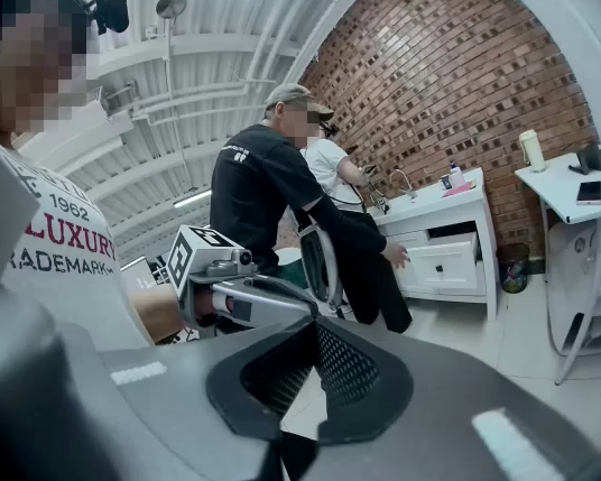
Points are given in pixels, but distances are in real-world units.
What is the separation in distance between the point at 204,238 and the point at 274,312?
16.0 centimetres

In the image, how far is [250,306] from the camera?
176mm

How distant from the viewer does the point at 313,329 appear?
3.91 inches

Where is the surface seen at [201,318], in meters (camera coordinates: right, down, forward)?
(-0.137, 0.107, 0.208)

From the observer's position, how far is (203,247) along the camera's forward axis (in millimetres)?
213

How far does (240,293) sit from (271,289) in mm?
44

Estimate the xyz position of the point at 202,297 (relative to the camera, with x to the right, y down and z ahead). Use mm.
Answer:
(-130, 75, 206)

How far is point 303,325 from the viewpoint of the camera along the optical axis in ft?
0.314

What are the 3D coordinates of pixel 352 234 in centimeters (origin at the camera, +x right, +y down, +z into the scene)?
(21.5, -2.3, 67.8)

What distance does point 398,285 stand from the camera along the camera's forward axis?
114.4cm

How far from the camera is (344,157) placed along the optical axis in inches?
36.10

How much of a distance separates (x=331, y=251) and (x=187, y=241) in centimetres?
69.8

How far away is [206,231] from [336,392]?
28.2cm

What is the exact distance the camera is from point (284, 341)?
7.7cm

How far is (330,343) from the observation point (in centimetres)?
8.6

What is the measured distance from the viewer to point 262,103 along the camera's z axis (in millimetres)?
2300

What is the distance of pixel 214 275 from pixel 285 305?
0.374 feet

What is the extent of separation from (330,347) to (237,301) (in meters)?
0.133
